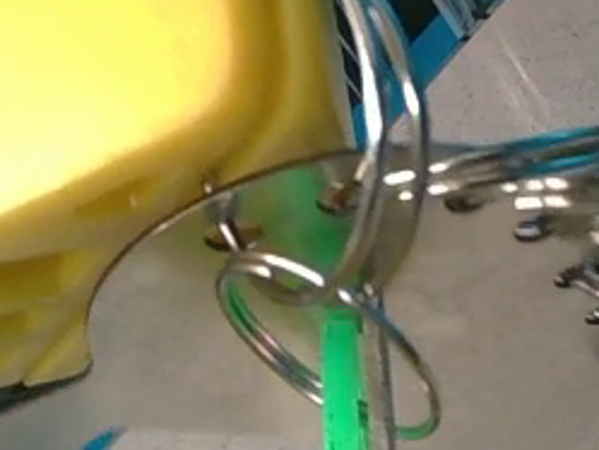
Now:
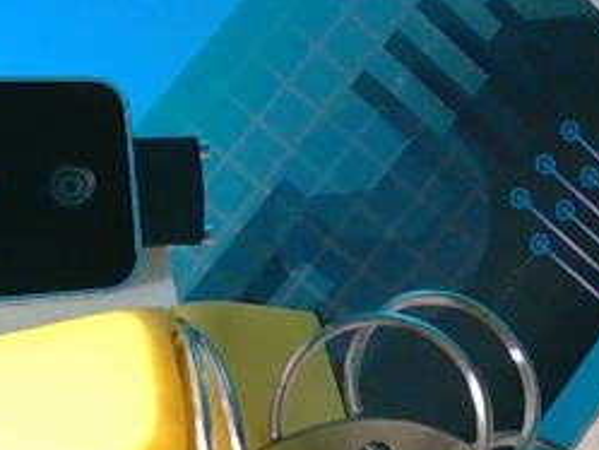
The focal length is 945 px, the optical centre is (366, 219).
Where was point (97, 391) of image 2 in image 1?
moved
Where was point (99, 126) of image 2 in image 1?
moved
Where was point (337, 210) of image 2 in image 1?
hidden
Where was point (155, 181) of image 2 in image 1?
moved
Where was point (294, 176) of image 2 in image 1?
out of view
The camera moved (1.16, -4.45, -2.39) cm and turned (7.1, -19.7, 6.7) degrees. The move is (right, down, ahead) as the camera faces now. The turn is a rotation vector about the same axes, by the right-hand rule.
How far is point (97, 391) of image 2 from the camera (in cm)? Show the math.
In image 1: it moved, so can't triangulate
Depth by eye ≈ 9.7 cm
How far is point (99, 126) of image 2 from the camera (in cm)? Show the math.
In image 1: it moved, so can't triangulate
Depth by eye ≈ 18.0 cm
